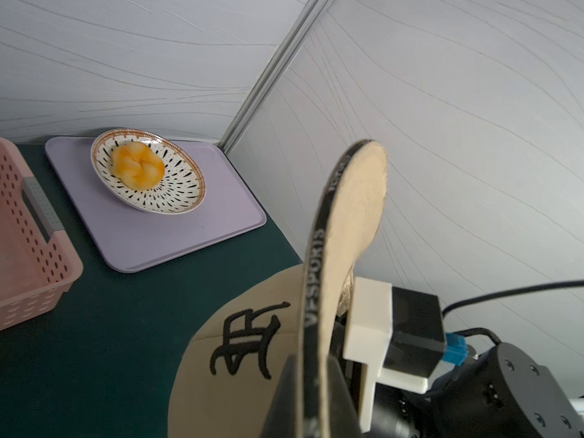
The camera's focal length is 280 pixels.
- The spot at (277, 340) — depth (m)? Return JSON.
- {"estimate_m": 0.135}
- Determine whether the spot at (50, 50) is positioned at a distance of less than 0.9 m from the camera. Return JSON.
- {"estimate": true}
